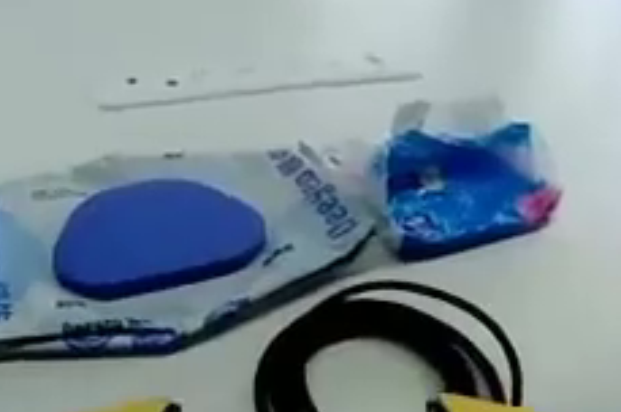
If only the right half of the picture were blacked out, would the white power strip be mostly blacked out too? No.
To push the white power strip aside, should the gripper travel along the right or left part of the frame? Left.
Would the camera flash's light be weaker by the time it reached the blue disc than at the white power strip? No.
